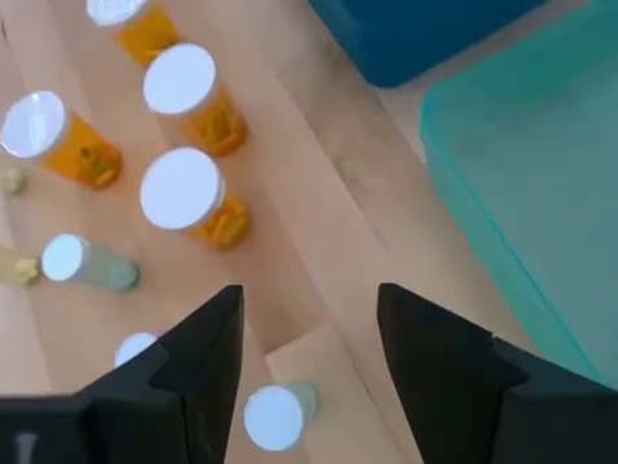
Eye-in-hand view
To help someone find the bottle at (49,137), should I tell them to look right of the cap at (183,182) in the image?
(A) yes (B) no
B
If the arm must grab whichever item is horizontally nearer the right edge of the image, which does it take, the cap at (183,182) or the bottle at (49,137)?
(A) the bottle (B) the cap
B
